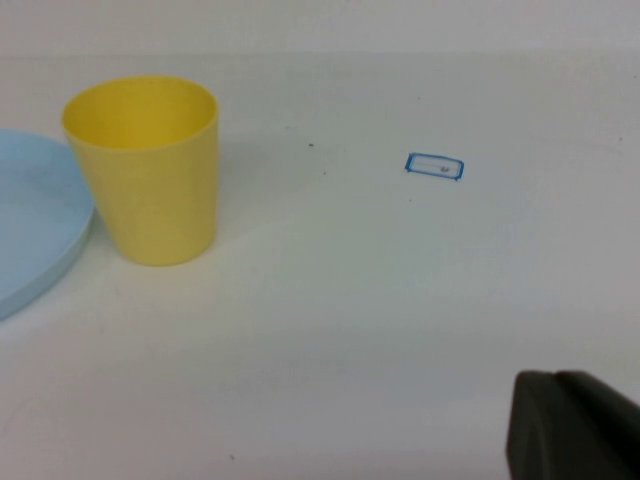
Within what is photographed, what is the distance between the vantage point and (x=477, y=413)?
0.892ft

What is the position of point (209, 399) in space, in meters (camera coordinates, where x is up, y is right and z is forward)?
(-0.069, -0.046, 0.275)

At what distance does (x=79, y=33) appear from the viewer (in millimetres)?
525

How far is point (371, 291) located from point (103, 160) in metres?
0.151

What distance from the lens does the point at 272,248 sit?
350mm

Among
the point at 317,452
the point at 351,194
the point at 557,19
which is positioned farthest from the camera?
the point at 557,19

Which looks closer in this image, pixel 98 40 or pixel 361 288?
pixel 361 288

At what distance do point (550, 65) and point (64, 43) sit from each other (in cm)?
42.1

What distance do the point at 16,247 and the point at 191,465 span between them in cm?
17.1

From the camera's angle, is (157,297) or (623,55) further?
(623,55)

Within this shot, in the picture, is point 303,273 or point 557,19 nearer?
point 303,273

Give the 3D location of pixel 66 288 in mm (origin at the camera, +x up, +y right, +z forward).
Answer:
(-22, -131, 324)

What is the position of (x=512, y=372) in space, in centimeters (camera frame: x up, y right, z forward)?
(-5.9, 9.5, 28.7)

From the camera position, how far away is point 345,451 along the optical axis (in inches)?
10.12

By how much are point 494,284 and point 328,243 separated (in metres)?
0.095

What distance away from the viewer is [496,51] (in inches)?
21.55

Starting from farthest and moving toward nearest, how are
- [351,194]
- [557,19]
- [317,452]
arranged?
[557,19]
[351,194]
[317,452]

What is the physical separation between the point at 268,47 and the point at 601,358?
382 millimetres

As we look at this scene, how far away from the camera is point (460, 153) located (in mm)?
425

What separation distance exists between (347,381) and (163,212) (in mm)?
127

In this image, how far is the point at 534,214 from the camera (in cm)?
37.6

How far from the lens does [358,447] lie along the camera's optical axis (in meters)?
0.259

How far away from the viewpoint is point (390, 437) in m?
0.262
